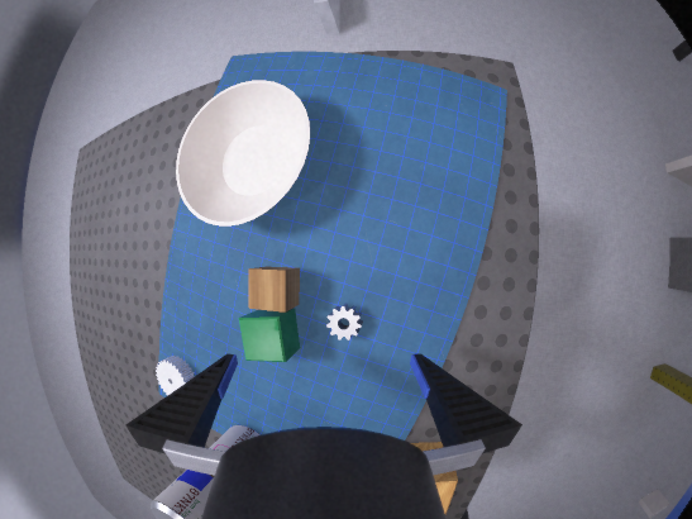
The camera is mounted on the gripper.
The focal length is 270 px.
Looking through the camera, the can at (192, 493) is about 120 mm away.
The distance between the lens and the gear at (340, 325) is 199 mm.
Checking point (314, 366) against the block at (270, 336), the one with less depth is the block at (270, 336).
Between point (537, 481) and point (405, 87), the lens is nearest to point (405, 87).
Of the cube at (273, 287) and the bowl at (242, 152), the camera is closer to the cube.
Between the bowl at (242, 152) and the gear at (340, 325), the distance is 171 mm.
